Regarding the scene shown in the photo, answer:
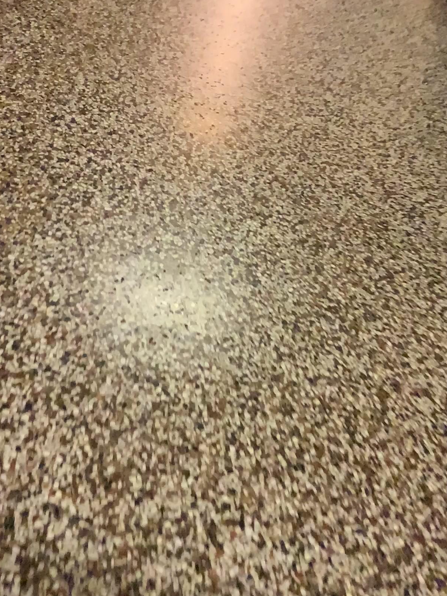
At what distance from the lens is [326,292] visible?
6.08ft

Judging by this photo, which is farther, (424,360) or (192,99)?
(192,99)

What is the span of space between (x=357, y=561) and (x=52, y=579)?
0.63m

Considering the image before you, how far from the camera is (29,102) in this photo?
2075 mm

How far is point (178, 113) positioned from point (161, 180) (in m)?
0.46

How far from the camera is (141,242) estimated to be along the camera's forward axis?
1777 mm

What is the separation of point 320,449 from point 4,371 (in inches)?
30.2

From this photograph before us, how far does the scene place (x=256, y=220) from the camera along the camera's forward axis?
2005mm

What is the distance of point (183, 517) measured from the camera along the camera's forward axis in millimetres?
1262

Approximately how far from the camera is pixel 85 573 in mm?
1133

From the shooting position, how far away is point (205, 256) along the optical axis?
1.81m

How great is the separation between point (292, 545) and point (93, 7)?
8.10ft

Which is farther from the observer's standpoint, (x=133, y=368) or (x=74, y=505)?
(x=133, y=368)

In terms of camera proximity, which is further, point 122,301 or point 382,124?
point 382,124

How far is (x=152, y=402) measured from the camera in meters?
1.42

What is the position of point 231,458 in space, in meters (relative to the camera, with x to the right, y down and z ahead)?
(0.02, 0.37, 1.38)

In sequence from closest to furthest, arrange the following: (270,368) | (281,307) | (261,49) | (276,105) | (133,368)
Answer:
1. (133,368)
2. (270,368)
3. (281,307)
4. (276,105)
5. (261,49)

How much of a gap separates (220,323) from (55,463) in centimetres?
59

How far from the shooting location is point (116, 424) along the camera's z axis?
4.44 ft

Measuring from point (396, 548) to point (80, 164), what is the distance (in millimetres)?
1435

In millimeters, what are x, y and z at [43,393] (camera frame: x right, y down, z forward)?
(-404, 215, 1351)

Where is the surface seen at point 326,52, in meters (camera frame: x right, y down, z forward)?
(0.56, -1.34, 3.19)

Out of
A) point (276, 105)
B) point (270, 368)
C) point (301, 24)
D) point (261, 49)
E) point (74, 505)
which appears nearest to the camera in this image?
point (74, 505)
